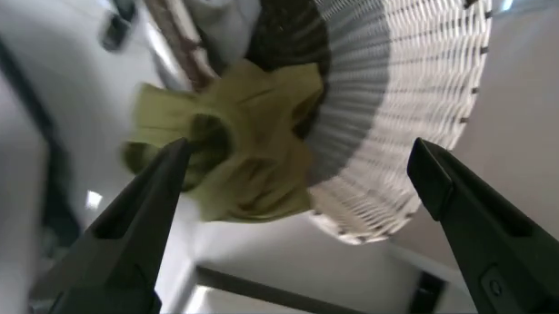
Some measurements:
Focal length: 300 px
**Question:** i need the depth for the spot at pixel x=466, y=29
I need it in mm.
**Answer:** That's 343 mm.

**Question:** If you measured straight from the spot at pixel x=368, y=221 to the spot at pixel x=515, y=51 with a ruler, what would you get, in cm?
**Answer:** Around 85.2 cm.

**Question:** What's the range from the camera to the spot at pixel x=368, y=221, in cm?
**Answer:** Approximately 34.7 cm.

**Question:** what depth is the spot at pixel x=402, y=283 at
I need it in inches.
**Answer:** That's 40.0 in.

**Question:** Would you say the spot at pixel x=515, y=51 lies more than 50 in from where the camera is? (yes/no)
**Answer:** No.

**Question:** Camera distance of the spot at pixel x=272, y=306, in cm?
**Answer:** I'd estimate 69.2 cm.

